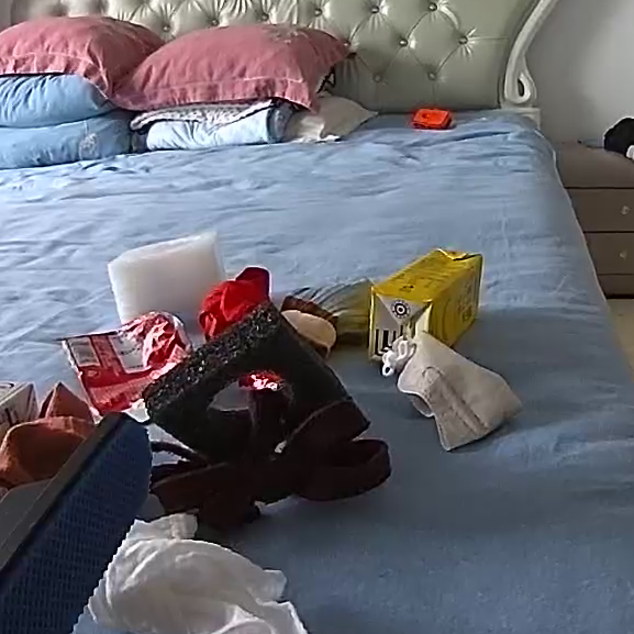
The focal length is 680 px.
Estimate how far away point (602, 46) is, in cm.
214.8
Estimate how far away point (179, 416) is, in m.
0.25
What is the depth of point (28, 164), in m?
1.80
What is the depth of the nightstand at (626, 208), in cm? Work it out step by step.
Physical size ≈ 40.8 cm
Edges: (626, 158), (626, 296)
Apparent size = 296 − 158 = 138 px
Depth = focal length × physical size ÷ apparent size = 680 × 40.8 ÷ 138 = 201.0 cm
